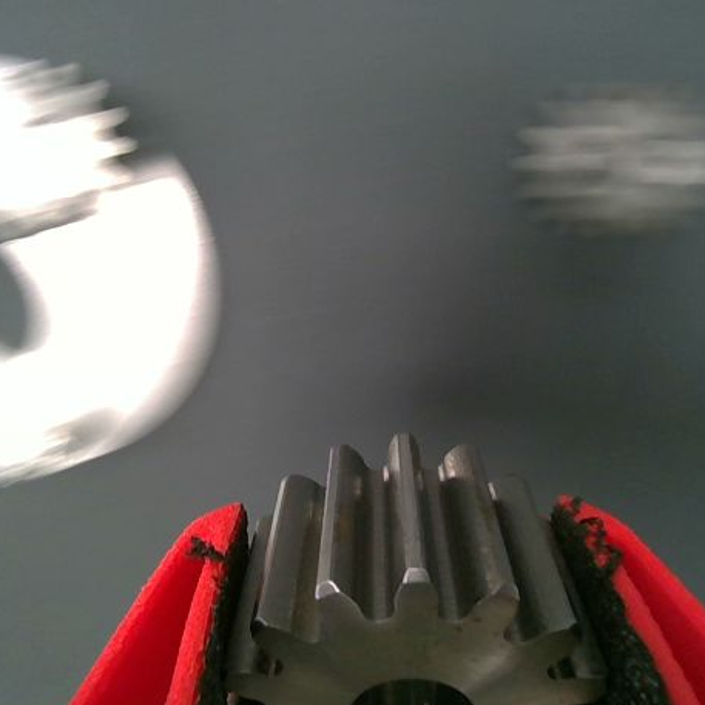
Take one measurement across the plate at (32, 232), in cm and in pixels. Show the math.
Actual size ≈ 14.8 cm
Edge pixels: (32, 60), (32, 478)
Apparent size = 478 − 60 = 418 px
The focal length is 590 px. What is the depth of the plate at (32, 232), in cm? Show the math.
Depth = focal length × actual size / apparent size = 590 × 14.8 / 418 = 20.9 cm
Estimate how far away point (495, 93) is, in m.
0.179
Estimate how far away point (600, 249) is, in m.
0.195
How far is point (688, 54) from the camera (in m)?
0.175
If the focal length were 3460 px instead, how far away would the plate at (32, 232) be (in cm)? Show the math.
Depth = focal length × actual size / apparent size = 3460 × 14.8 / 418 = 122.5 cm
